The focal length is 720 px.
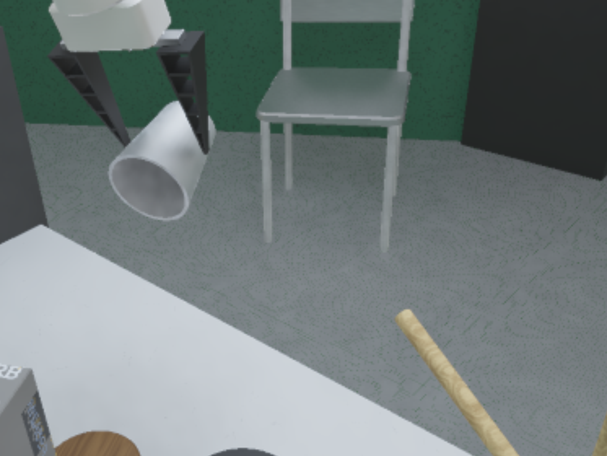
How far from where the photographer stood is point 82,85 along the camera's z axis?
55.8 centimetres

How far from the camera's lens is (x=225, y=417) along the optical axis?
726 mm

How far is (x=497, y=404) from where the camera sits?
5.912 ft

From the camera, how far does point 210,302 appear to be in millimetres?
2145
